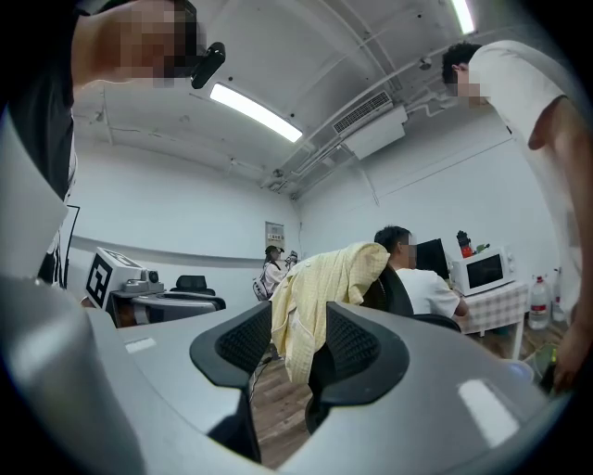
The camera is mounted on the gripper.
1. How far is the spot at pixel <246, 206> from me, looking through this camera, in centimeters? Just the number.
265
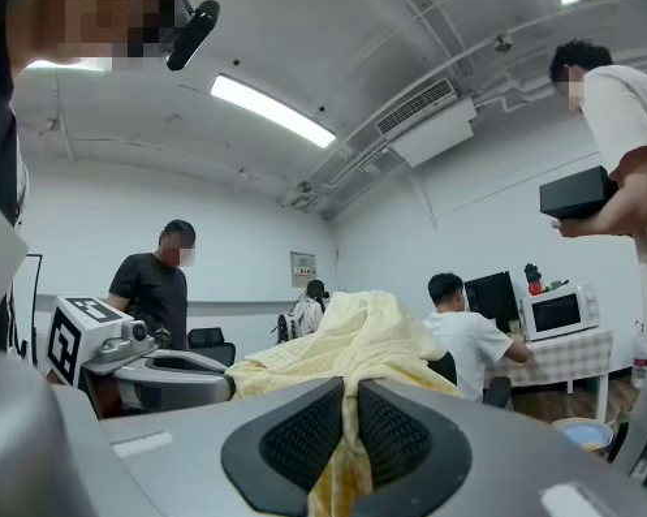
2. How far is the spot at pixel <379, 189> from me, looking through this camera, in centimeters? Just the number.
294
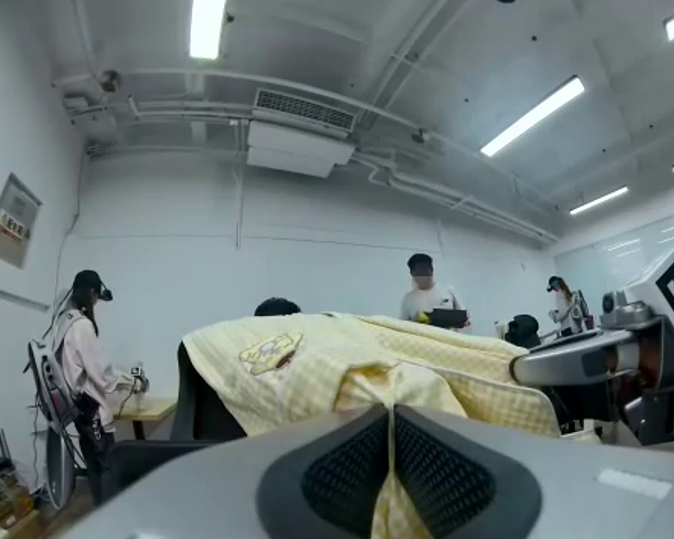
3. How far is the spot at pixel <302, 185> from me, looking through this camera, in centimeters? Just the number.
261
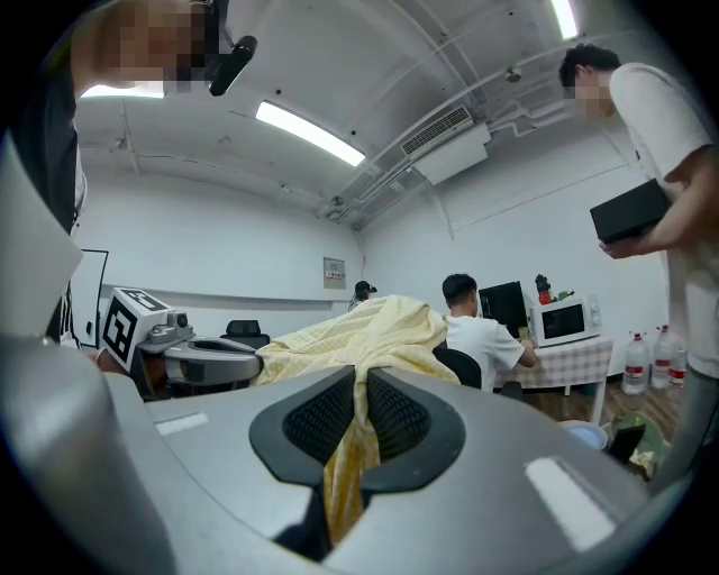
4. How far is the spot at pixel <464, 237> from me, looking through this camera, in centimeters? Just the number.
202
